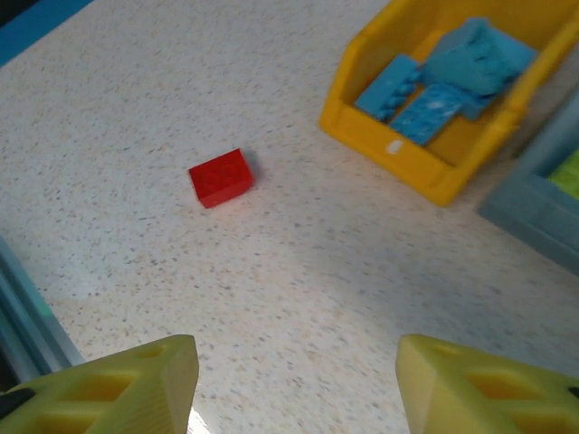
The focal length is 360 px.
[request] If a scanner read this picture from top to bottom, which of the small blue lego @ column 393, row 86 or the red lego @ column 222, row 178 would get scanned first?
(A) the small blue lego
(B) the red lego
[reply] (A)
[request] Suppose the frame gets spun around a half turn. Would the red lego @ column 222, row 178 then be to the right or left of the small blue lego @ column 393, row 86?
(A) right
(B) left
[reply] (A)
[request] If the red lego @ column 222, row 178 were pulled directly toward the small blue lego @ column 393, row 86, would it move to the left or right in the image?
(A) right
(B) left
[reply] (A)
